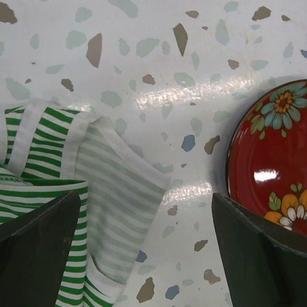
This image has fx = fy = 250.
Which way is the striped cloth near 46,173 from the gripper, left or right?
left
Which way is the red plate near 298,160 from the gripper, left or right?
right
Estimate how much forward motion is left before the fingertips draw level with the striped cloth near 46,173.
46 mm in the pointing direction.
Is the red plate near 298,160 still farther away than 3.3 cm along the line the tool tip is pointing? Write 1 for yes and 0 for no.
1
